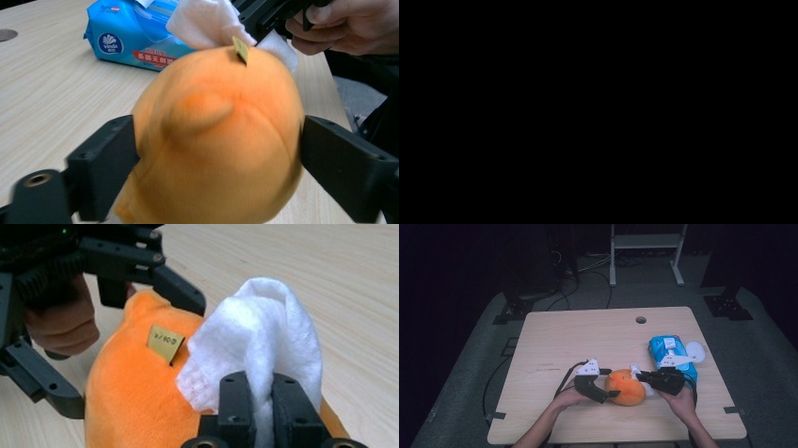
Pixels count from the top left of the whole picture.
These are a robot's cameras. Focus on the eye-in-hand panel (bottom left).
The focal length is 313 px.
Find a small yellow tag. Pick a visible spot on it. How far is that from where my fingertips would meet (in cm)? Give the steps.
Where the fingertips would meet: pixel (249, 398), depth ≈ 11.2 cm
Small yellow tag: pixel (165, 344), depth ≈ 12.5 cm
Ahead = object depth - fingertip depth = 12.5 - 11.2 = 1.3 cm
Right of the fingertips ≈ -3.2 cm
Down from the fingertips ≈ -2.1 cm
Straight-line distance = √(ahead² + right² + down²) = √(1.3² + (-3.2)² + (-2.1)²) = 4.0 cm
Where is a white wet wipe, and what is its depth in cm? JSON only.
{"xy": [258, 345], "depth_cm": 9.9}
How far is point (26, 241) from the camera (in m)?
0.172
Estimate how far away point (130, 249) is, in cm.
19.0
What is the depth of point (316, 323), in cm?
28.6
